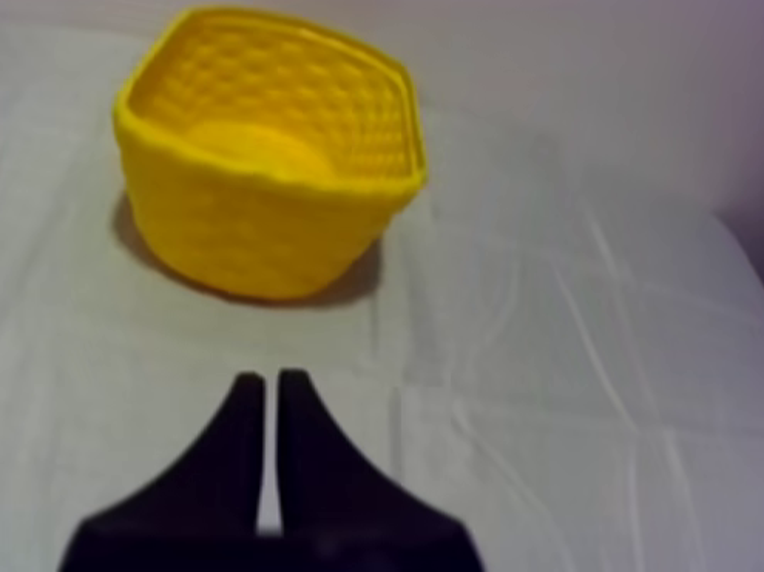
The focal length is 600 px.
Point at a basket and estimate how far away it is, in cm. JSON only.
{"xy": [269, 131], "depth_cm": 49.9}
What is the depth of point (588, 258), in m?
0.511
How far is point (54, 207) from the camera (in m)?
0.387
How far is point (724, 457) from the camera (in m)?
0.386
